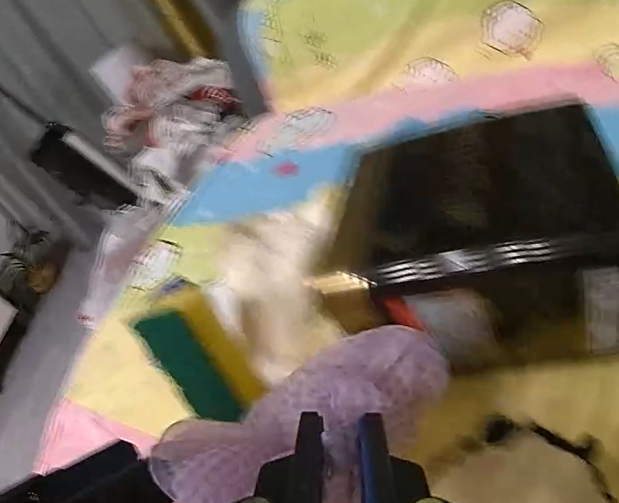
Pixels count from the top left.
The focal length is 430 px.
Prompt: What distance is there between the point at (x=341, y=402) and the point at (x=119, y=229)? [cm] Use a full sentence.
Response: Between the point at (x=341, y=402) and the point at (x=119, y=229), the distance is 62.9 centimetres.

Prompt: What's the distance to the point at (x=93, y=20) from the camera position? [cm] Use a full sentence.
Response: The camera sees the point at (x=93, y=20) at a depth of 109.9 centimetres.

Prompt: How far is the point at (x=616, y=402) from me, looking through this camera? [cm] Use a full sentence.
Response: From where the picture was taken, the point at (x=616, y=402) is about 16.2 centimetres away.

Prompt: Tell me: the point at (x=119, y=229) or the point at (x=433, y=282), which is nearer the camera? Use a full sentence.
Response: Of the two, the point at (x=119, y=229) and the point at (x=433, y=282), the one nearest the camera is the point at (x=433, y=282).

Prompt: Which one's further back, the point at (x=173, y=325) or the point at (x=25, y=353)? Use a full sentence.
Response: Between the point at (x=173, y=325) and the point at (x=25, y=353), the greater distance from the camera belongs to the point at (x=25, y=353).

